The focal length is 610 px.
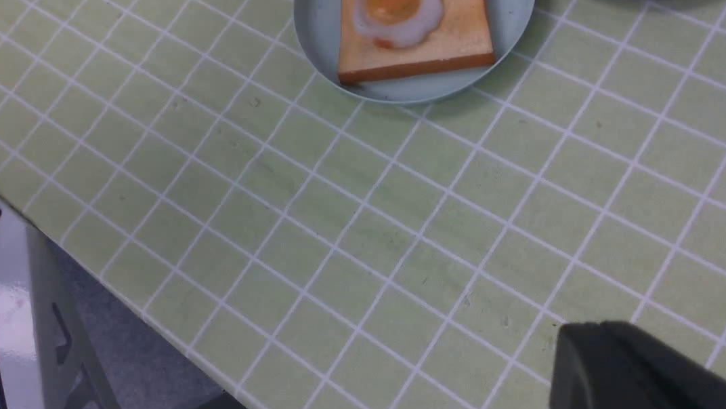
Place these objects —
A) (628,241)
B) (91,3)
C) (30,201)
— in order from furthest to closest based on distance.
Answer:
(91,3), (30,201), (628,241)

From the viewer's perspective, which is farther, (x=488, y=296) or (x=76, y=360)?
(x=76, y=360)

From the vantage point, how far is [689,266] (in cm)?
39.5

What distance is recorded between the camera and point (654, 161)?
42.2cm

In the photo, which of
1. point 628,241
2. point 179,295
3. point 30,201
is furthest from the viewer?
point 30,201

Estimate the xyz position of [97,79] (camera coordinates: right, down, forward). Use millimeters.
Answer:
(-232, -110, 539)

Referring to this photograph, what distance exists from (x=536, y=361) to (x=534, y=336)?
16 millimetres

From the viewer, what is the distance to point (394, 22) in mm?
465

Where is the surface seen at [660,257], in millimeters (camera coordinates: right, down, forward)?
(192, 34, 400)

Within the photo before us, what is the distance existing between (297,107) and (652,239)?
0.274 meters

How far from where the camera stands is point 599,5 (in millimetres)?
470

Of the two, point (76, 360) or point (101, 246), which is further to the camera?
point (76, 360)

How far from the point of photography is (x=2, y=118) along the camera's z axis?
0.546m

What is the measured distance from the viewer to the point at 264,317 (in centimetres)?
43.8

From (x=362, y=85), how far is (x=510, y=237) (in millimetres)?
164

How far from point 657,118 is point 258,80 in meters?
0.302

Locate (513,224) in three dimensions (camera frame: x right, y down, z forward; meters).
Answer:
(0.104, 0.014, 0.426)

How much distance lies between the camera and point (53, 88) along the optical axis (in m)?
0.546

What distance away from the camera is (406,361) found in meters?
0.409

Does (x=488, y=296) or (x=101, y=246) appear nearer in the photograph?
(x=488, y=296)

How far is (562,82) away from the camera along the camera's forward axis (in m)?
0.455

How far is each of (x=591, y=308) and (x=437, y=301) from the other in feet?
0.324

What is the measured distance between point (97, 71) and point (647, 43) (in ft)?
1.470
